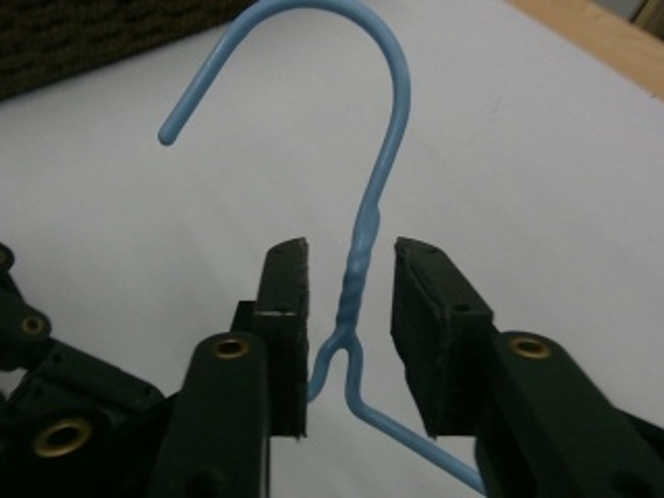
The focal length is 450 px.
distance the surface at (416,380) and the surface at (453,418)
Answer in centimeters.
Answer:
1.2
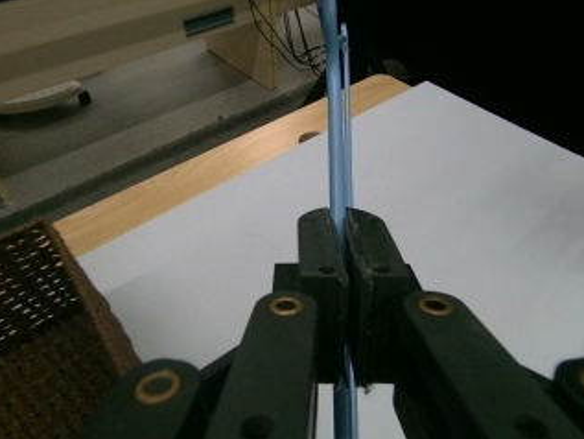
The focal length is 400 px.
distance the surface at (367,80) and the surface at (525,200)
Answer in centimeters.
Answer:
37.0
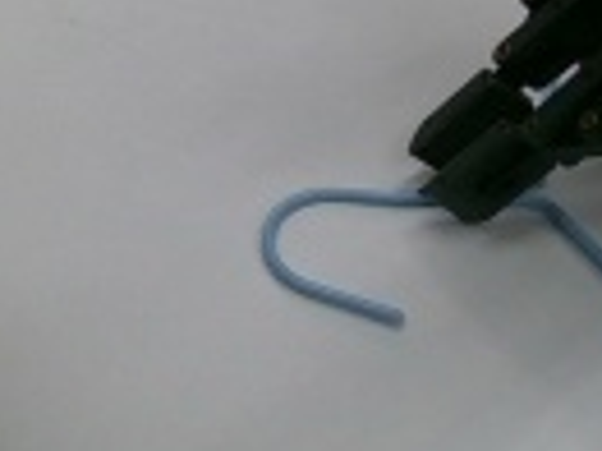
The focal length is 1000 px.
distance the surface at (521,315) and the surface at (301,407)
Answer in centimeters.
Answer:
7.8
